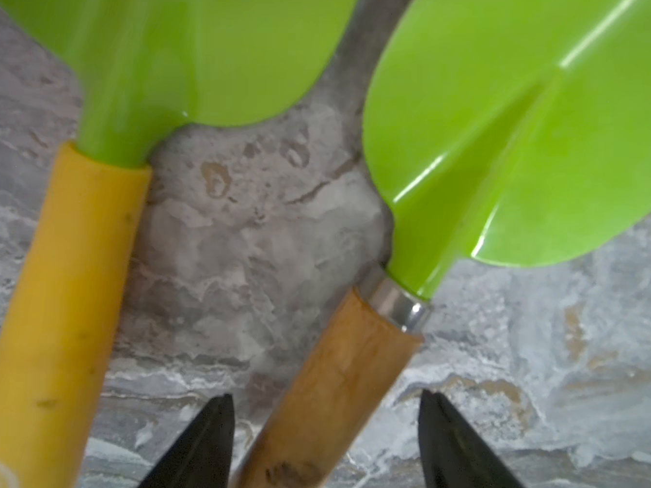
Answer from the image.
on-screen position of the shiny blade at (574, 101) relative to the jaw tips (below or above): above
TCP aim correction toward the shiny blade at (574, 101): right 5.1 centimeters, then up 7.8 centimeters
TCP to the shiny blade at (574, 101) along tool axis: 0.9 centimeters
